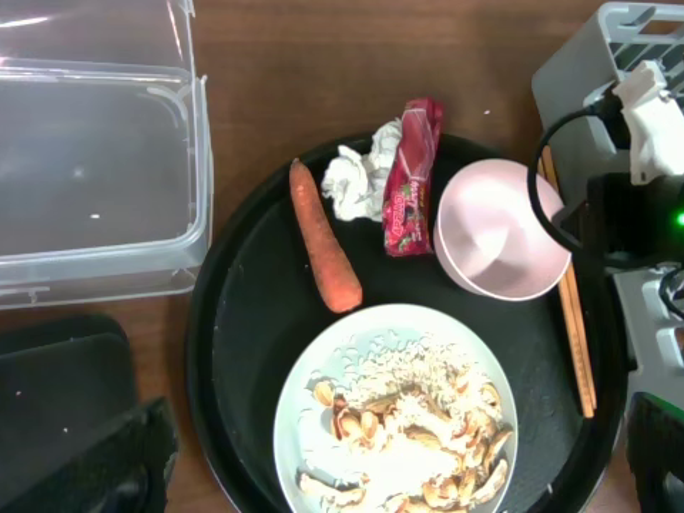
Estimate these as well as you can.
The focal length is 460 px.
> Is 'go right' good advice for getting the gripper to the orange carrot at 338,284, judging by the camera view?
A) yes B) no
B
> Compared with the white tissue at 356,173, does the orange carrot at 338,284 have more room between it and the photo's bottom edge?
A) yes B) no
B
